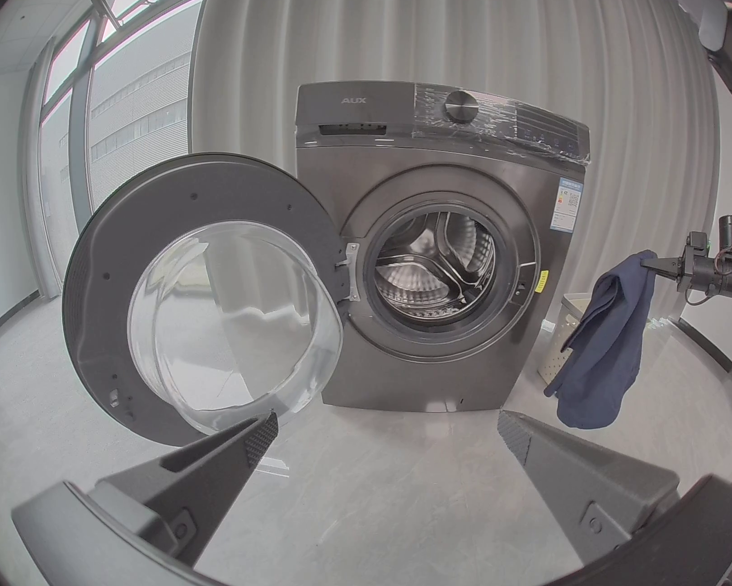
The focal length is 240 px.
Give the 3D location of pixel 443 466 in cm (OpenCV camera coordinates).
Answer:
(20.3, 47.2, 52.3)

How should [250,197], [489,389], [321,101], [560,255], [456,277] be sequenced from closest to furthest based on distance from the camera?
[250,197] < [321,101] < [560,255] < [489,389] < [456,277]

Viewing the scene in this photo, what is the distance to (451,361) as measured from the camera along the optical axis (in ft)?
1.872

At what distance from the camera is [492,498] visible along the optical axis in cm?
42.1

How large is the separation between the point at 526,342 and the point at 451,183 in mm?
445

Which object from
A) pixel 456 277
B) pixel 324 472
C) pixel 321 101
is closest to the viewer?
pixel 321 101

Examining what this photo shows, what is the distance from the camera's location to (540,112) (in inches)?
11.89

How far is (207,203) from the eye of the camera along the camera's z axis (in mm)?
234

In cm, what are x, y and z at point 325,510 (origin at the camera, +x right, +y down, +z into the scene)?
(-10.6, 51.5, 42.9)

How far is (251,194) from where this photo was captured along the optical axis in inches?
10.62

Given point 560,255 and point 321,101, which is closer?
point 321,101

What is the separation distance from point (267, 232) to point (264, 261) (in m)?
0.041

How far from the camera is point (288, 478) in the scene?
49.7cm

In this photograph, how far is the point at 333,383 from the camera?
0.652 meters

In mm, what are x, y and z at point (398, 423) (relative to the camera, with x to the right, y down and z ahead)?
(95, 402, 661)

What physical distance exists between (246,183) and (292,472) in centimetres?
65.9

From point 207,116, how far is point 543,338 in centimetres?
190.3

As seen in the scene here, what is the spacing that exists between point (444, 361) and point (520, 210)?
40.1 cm

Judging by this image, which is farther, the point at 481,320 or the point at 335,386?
the point at 335,386

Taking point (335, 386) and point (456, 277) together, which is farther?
point (456, 277)

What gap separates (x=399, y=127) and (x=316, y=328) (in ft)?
1.176

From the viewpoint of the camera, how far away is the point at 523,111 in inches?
12.11

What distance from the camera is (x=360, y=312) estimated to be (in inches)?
21.32
